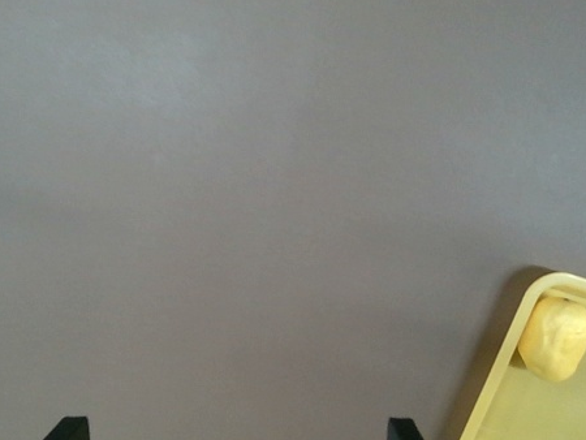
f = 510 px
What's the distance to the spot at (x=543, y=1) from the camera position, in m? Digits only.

0.499

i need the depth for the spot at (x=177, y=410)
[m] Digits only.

0.566

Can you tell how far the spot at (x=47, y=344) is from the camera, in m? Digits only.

0.569

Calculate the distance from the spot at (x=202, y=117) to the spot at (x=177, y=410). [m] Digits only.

0.332

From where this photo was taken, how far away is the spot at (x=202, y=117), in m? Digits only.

0.530

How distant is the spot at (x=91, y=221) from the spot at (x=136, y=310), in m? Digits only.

0.110

